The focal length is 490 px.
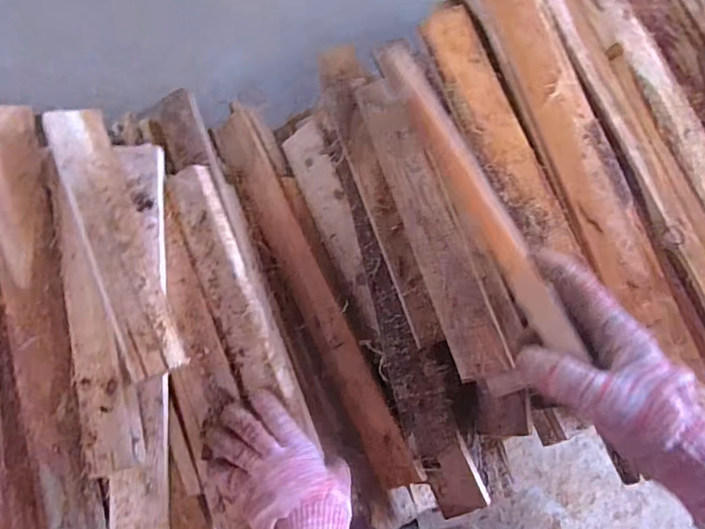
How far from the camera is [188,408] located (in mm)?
536

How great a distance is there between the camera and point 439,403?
0.513 m

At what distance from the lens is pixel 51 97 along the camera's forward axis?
1208mm

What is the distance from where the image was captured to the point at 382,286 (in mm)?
552

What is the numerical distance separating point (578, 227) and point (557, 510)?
27.24 inches

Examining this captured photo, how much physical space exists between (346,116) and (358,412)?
1.124ft

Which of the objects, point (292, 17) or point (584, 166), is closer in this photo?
point (584, 166)

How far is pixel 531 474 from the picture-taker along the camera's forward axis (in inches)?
37.40

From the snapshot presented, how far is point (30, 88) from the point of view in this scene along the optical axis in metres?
1.235

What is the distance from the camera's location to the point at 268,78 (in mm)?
1277

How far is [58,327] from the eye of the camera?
20.48 inches

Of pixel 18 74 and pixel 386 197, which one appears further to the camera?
pixel 18 74

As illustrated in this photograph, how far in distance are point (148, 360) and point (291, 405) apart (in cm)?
14.8

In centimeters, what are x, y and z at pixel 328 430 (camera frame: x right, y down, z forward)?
(-2.7, 18.8, 56.2)

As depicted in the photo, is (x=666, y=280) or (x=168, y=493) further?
(x=168, y=493)

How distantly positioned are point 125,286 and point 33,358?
4.41 inches

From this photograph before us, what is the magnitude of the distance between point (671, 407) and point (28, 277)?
22.85 inches

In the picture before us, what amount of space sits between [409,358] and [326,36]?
3.556 ft

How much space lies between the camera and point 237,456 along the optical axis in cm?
49.0

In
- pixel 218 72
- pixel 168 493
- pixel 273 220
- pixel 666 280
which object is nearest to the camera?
pixel 666 280

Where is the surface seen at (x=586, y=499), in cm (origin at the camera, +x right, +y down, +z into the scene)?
(45.0, 45.2, 93.3)

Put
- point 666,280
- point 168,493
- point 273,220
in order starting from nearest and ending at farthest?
point 666,280 → point 168,493 → point 273,220

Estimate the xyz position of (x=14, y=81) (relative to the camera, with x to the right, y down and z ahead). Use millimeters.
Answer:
(-832, -452, 1254)
